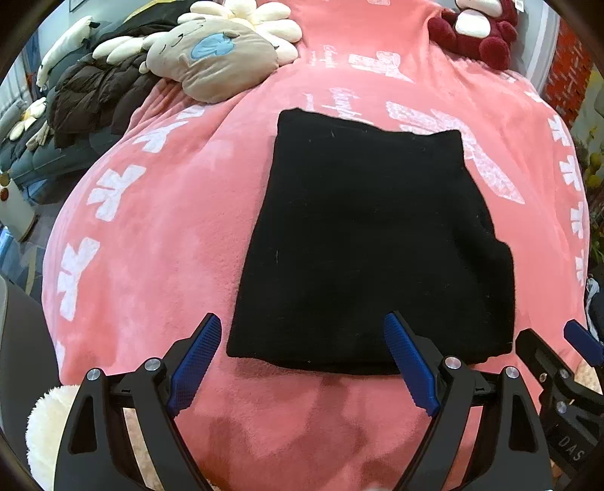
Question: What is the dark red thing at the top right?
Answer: A plush toy

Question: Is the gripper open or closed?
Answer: Open

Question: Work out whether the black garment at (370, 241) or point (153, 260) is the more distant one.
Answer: Point (153, 260).

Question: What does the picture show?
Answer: A gripper is over a pink blanket with white bow patterns, on which a black piece of fabric is laid flat, with plush toys around the far edge.

